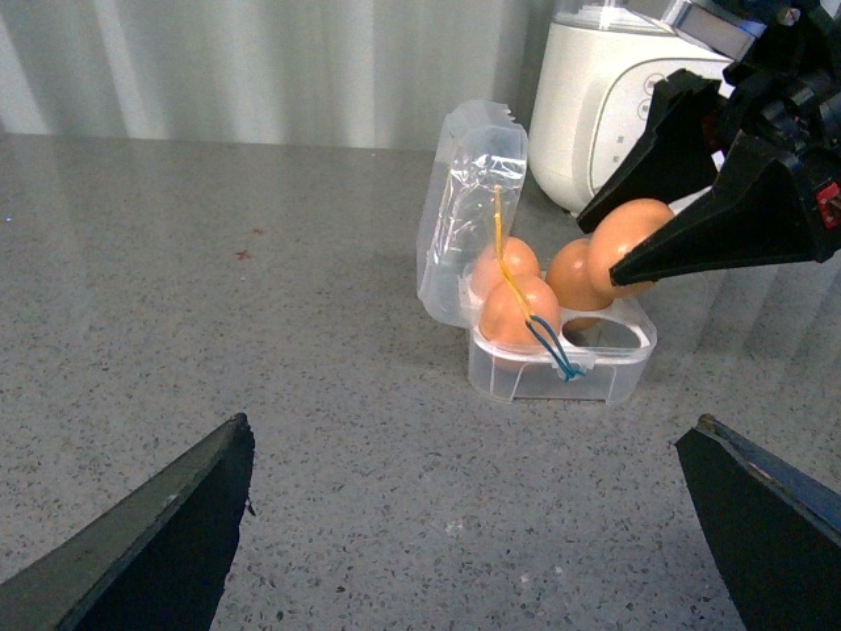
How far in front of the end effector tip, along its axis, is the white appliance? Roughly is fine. 0.40 m along the approach axis.
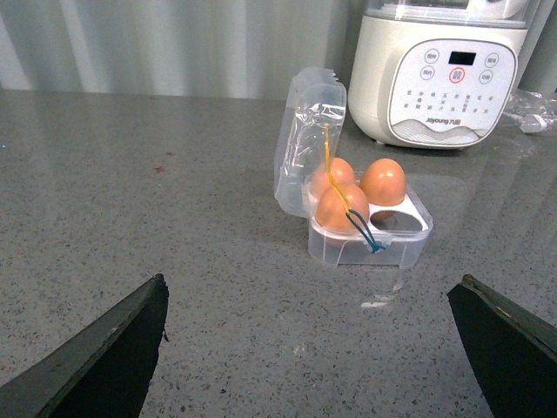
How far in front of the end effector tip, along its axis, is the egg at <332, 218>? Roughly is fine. 0.15 m along the approach axis.
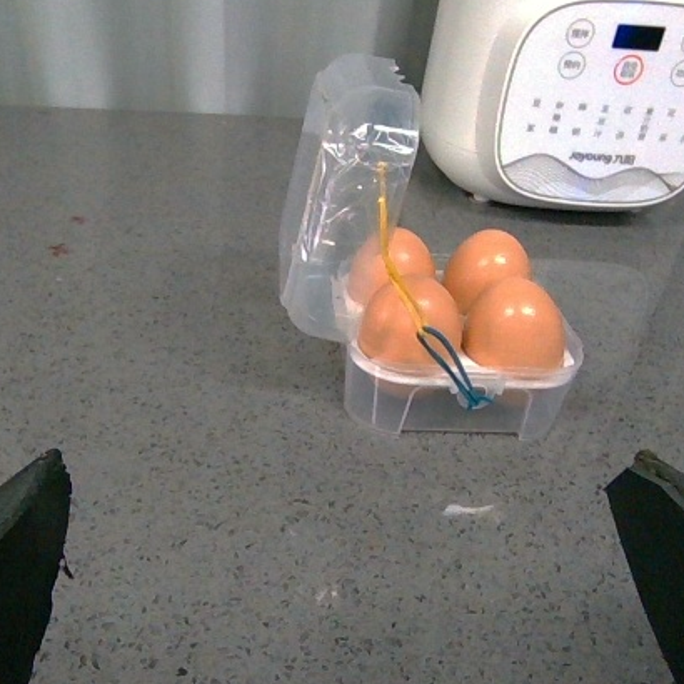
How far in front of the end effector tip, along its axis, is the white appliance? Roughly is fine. 0.38 m along the approach axis.
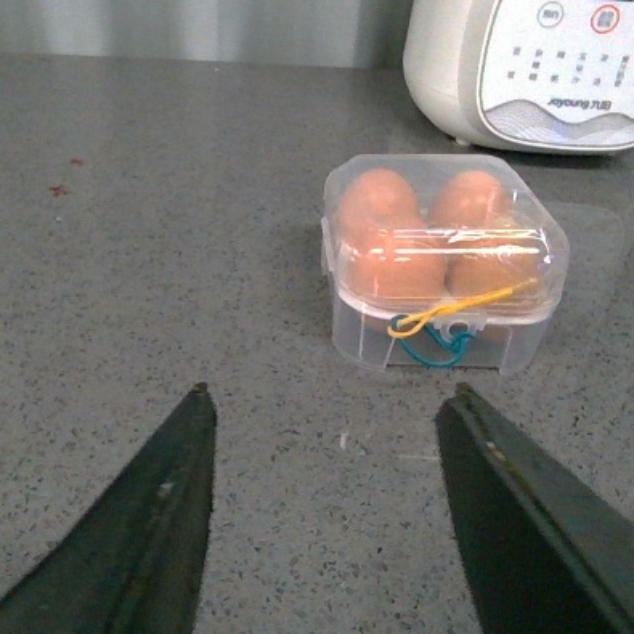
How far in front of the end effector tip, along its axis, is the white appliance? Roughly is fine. 0.37 m along the approach axis.
